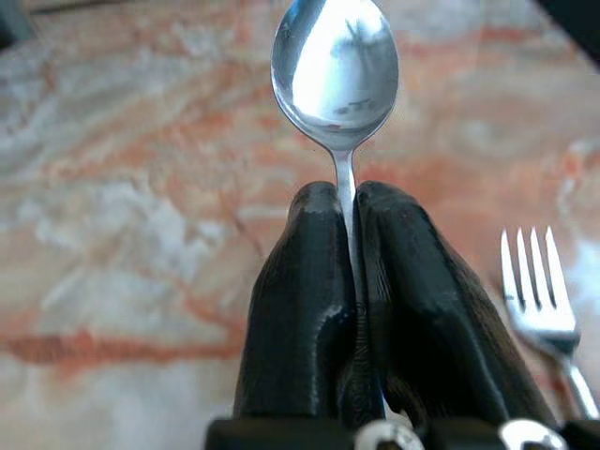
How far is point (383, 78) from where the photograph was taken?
0.371 ft

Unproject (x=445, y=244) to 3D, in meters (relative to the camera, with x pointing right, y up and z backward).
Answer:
(0.028, -0.005, -0.070)

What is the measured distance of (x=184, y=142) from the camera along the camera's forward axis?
336 mm

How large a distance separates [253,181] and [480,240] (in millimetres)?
151

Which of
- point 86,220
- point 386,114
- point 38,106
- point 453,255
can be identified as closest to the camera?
point 453,255

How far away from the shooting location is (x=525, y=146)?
24.3cm

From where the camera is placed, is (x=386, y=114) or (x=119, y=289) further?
(x=119, y=289)

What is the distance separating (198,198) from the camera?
262 mm

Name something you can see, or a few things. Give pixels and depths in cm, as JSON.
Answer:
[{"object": "shiny steel spoon", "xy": [335, 70], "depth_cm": 11.3}]

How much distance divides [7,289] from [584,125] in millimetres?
382

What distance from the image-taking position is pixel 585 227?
0.182 metres

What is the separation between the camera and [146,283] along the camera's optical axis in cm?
20.5

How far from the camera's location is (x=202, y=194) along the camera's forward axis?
264mm

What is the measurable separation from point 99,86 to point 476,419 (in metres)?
0.581

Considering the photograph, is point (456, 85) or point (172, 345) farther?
point (456, 85)

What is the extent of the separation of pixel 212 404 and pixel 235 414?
8.9 centimetres

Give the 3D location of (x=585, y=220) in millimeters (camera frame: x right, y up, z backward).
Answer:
(143, -1, -185)

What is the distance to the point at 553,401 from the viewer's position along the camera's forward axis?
127mm
